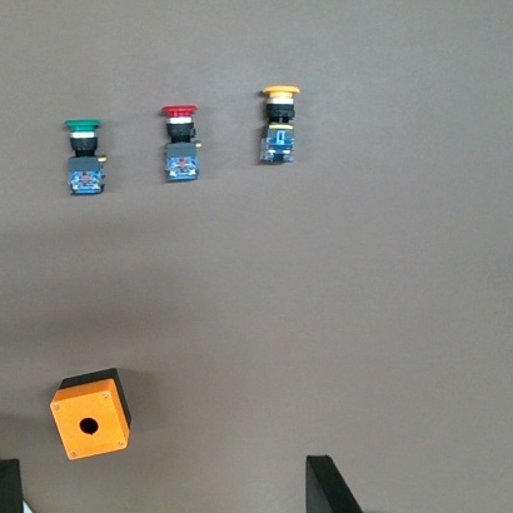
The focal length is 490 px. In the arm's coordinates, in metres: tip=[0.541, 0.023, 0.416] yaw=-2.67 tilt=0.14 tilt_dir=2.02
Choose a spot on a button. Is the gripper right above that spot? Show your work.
Button: at (84, 157)
Going straight down, the gripper lands at: (183, 251)
Offset right in the image ~ -0.103 m
Offset up in the image ~ 0.109 m
Image right, in the arm's axes = (cos(yaw), sin(yaw)) = (cos(-2.67), sin(-2.67)) = (-0.891, -0.454)
Image up, in the arm's axes = (-sin(yaw), cos(yaw)) = (0.454, -0.891)
Move = offset right * image right + offset up * image up = -0.103 * (-0.891, -0.454) + 0.109 * (0.454, -0.891) = (0.141, -0.050) m
Target = tip + move = (0.541, 0.023) + (0.141, -0.050) = (0.682, -0.027) m
Length of the move = sqrt(0.141**2 + (-0.050)**2) = 0.150 m
Lined up (within 0.02 m)? 0.150 >= 0.02, so no
